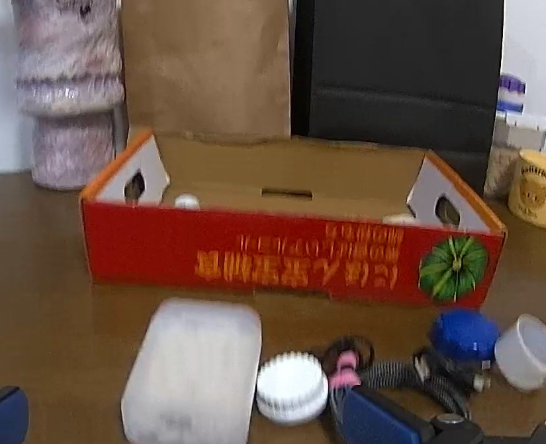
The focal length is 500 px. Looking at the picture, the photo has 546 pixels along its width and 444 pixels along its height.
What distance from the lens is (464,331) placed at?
0.324 m

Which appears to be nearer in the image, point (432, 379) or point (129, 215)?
point (432, 379)

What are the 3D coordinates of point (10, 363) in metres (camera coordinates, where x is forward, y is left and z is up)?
(0.276, 0.167, -0.090)

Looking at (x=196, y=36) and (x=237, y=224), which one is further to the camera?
(x=196, y=36)

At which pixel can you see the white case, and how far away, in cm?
(193, 380), 23.4 cm

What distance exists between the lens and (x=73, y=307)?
34.2 centimetres

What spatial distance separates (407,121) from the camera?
1.931ft

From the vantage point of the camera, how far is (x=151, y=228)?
1.162ft

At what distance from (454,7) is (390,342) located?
428mm

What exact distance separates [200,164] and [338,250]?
26.1 cm

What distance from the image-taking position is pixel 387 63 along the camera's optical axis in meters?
0.561

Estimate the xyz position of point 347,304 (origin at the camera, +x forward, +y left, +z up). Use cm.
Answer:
(37.9, -5.9, -6.3)

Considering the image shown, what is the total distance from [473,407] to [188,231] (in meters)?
0.232

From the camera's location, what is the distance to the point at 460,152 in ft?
2.005

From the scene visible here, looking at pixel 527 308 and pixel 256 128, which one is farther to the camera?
pixel 256 128

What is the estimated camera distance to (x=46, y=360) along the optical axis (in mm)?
283

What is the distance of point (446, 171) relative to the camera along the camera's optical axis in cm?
49.8

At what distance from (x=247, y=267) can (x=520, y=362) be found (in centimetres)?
20.8
